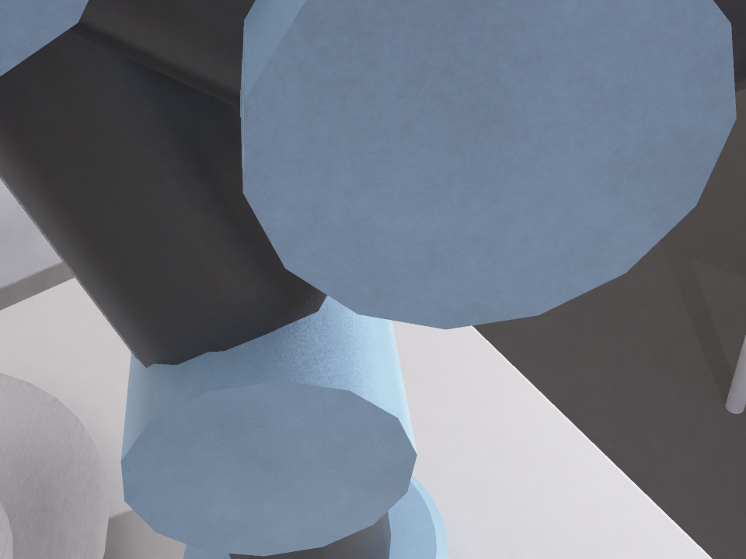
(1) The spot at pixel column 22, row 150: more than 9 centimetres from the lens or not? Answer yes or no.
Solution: yes
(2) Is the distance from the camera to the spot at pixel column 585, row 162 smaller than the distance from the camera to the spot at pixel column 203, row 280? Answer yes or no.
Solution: yes
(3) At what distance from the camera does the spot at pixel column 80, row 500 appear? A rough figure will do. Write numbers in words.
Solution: thirty-eight centimetres
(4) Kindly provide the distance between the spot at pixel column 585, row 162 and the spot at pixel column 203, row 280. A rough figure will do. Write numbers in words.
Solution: ten centimetres
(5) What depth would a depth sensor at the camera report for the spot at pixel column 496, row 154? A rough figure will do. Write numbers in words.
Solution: fourteen centimetres
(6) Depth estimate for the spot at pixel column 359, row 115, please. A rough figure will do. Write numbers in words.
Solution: thirteen centimetres
